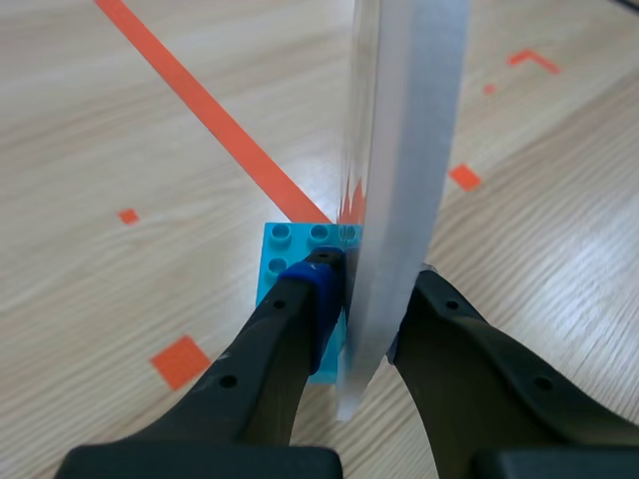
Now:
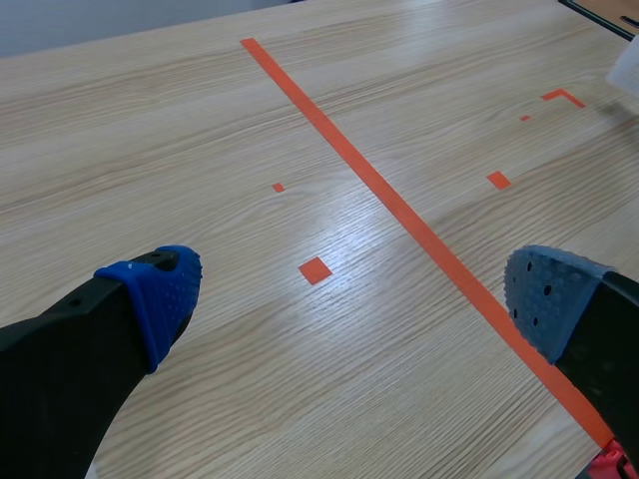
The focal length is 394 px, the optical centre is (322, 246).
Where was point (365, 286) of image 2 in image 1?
hidden
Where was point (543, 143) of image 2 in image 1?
[517, 121]
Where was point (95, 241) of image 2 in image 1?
out of view
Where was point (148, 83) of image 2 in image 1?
out of view
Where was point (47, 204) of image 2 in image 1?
out of view
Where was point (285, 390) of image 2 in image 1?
out of view
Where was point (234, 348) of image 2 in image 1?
out of view
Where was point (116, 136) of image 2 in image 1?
out of view
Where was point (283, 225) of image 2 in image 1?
[131, 281]
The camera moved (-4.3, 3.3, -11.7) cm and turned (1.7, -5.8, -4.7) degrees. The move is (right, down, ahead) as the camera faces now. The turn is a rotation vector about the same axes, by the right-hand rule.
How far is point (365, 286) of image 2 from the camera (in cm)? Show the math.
Match in image 1: hidden, so can't triangulate
Depth by eye ~ 29.2 cm
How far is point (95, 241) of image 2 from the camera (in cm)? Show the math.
Match in image 1: out of view, so can't triangulate
Depth by eye ~ 28.7 cm
